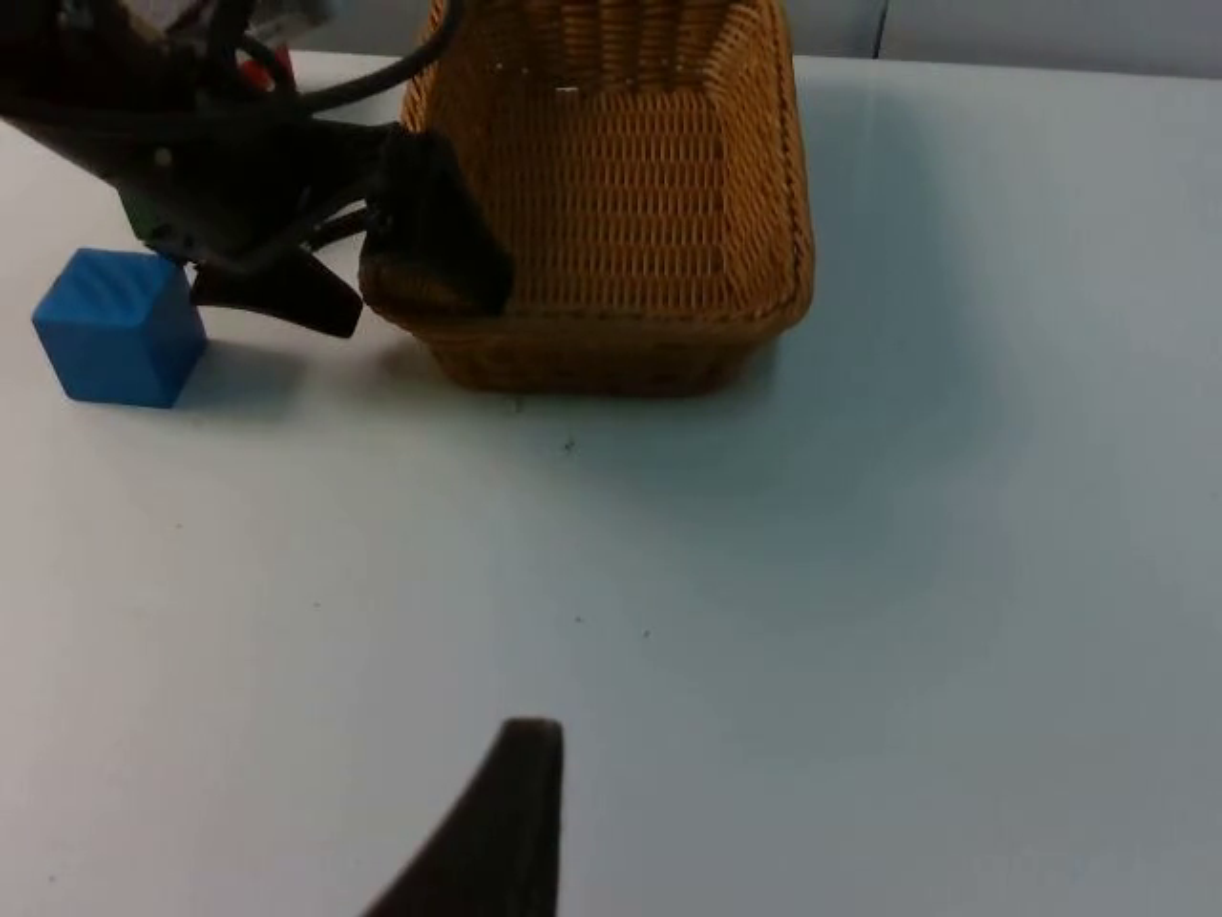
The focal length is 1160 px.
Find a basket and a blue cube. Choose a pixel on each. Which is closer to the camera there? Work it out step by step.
Basket: pixel (625, 134), depth ≈ 67.2 cm
Blue cube: pixel (117, 323), depth ≈ 50.0 cm
Comparison: 50.0 < 67.2
Closer: blue cube
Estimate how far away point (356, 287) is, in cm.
59.2
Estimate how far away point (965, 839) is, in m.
0.402
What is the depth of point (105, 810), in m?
0.410
